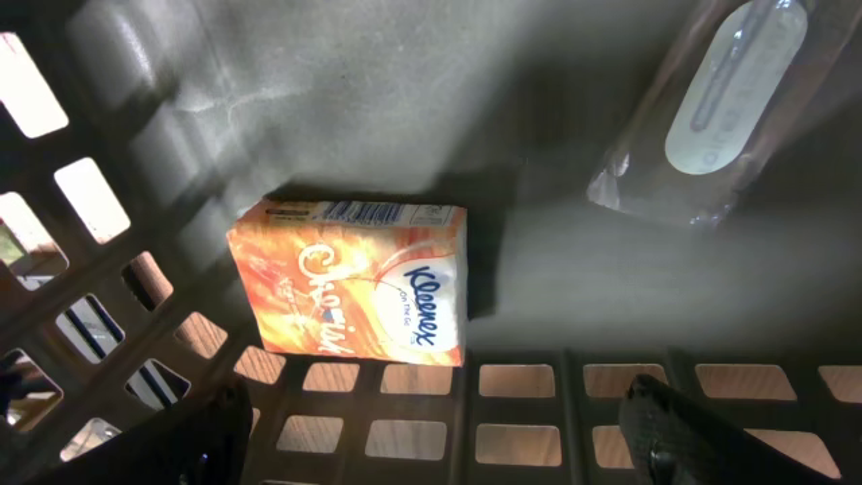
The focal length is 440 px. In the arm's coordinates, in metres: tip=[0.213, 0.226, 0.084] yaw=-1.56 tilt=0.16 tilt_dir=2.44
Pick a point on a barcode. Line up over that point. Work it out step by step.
Barcode: at (354, 213)
Going straight down, the gripper lands at: (446, 279)
Error right in the picture ≈ -0.031 m
Error up in the picture ≈ 0.011 m
Picture right, in the arm's axes = (cos(yaw), sin(yaw)) = (cos(-1.56), sin(-1.56)) = (0.011, -1.000)
Picture up, in the arm's axes = (-sin(yaw), cos(yaw)) = (1.000, 0.011)
Move = error right × picture right + error up × picture up = -0.031 × (0.011, -1.000) + 0.011 × (1.000, 0.011) = (0.011, 0.031) m
Target = tip + move = (0.213, 0.226) + (0.011, 0.031) = (0.224, 0.257) m
Distance to move = √(0.011² + 0.031²) = 0.033 m
Lined up to begin with (within 0.02 m)? 0.033 ≥ 0.02, so no
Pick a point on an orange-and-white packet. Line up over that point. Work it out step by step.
Orange-and-white packet: at (352, 267)
Going straight down, the gripper lands at: (446, 279)
Error right in the picture ≈ -0.029 m
Error up in the picture ≈ 0.001 m
Picture right, in the arm's axes = (cos(yaw), sin(yaw)) = (cos(-1.56), sin(-1.56)) = (0.011, -1.000)
Picture up, in the arm's axes = (-sin(yaw), cos(yaw)) = (1.000, 0.011)
Move = error right × picture right + error up × picture up = -0.029 × (0.011, -1.000) + 0.001 × (1.000, 0.011) = (0.001, 0.029) m
Target = tip + move = (0.213, 0.226) + (0.001, 0.029) = (0.214, 0.255) m
Distance to move = √(0.001² + 0.029²) = 0.029 m
Lined up to begin with (within 0.02 m)? 0.029 ≥ 0.02, so no
